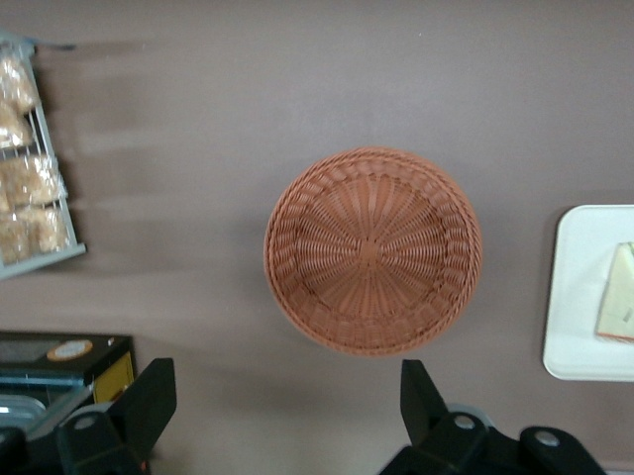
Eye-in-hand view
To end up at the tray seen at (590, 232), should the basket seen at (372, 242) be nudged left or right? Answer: right
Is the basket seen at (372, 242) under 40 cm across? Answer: yes
